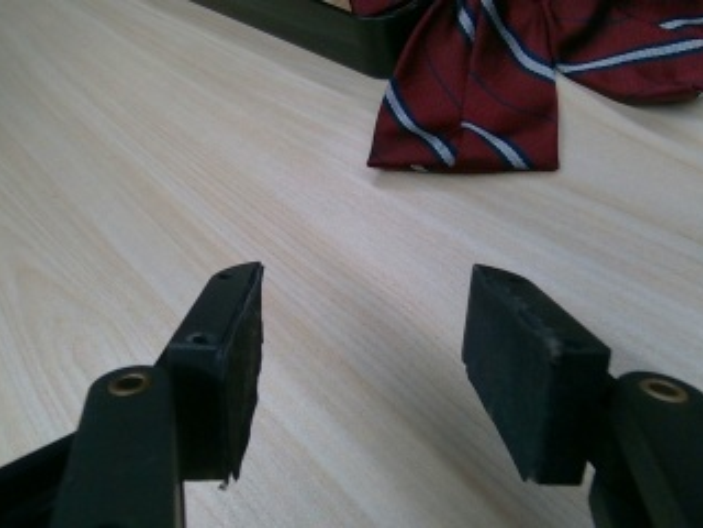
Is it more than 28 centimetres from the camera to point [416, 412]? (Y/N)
N
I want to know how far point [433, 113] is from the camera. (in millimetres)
Approximately 178 millimetres
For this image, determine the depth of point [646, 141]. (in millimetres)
Approximately 162 millimetres
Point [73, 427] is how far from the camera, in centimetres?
Approximately 16.3 centimetres
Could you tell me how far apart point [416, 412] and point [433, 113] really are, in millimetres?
Approximately 106 millimetres
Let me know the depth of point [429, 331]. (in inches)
Approximately 6.0 inches
